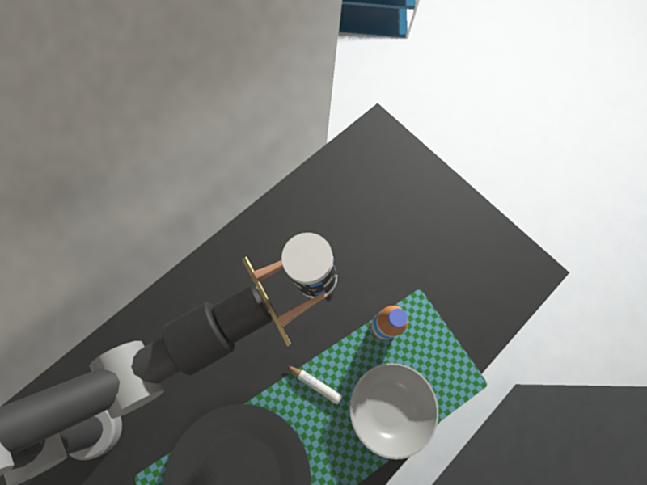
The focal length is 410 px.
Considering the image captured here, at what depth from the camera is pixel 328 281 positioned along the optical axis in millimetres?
503

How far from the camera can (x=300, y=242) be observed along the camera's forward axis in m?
0.469

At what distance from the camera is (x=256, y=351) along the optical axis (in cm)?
76.7

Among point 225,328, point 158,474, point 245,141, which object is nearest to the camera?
point 225,328

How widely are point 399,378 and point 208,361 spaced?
1.250 ft

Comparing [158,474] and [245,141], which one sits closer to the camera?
[158,474]

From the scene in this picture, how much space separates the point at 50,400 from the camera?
438 mm

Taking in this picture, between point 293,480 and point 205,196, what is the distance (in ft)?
2.142

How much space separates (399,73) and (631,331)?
1432 mm

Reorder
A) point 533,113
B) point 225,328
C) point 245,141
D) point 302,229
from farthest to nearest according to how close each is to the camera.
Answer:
point 533,113 > point 245,141 > point 302,229 > point 225,328

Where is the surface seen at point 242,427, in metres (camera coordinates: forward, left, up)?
(0.716, 0.141, -0.320)

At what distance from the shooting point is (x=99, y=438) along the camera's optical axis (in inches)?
26.48

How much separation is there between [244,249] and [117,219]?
262 millimetres

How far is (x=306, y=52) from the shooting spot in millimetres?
877

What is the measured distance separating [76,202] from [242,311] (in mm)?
411

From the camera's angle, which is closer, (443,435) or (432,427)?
(432,427)

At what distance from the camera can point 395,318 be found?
0.673m

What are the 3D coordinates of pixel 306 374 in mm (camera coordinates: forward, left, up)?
(743, 30, -237)

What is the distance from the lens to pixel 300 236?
472mm

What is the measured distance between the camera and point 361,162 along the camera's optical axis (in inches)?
35.56

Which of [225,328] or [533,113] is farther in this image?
[533,113]

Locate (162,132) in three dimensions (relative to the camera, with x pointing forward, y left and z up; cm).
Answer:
(73.5, 28.7, 19.6)

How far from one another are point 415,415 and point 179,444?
0.408 metres
